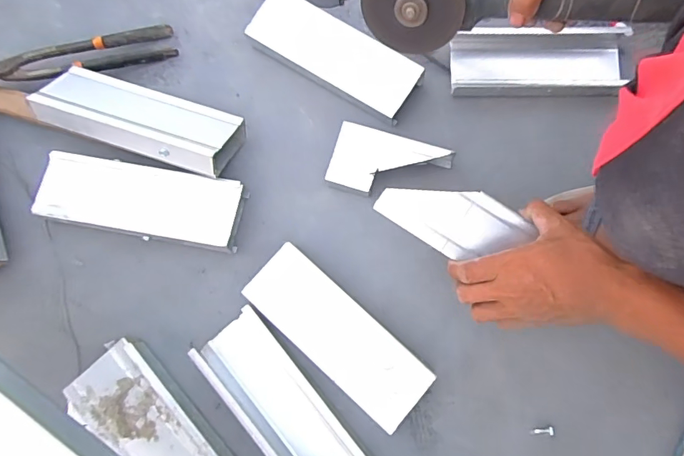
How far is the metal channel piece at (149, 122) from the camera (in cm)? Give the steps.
Opposite edges: (31, 93), (233, 156)
Physical size ≈ 24.7 cm
Size in the image = √((233 − 31)² + (156 − 93)²) = 212 px
Focal length ≈ 450 px
Depth = focal length × physical size / size in the image = 450 × 24.7 / 212 = 52.4 cm
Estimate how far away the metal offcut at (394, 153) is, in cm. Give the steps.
Opposite edges: (339, 132), (450, 165)
Physical size ≈ 13.8 cm
Size in the image = √((450 − 339)² + (165 − 132)²) = 116 px
Depth = focal length × physical size / size in the image = 450 × 13.8 / 116 = 53.5 cm
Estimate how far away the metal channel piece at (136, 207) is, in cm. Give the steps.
Opposite edges: (40, 184), (240, 218)
Physical size ≈ 23.6 cm
Size in the image = √((240 − 40)² + (218 − 184)²) = 203 px
Depth = focal length × physical size / size in the image = 450 × 23.6 / 203 = 52.3 cm
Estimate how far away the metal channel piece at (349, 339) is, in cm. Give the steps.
Opposite edges: (263, 267), (414, 407)
Physical size ≈ 22.2 cm
Size in the image = √((414 − 263)² + (407 − 267)²) = 206 px
Depth = focal length × physical size / size in the image = 450 × 22.2 / 206 = 48.5 cm
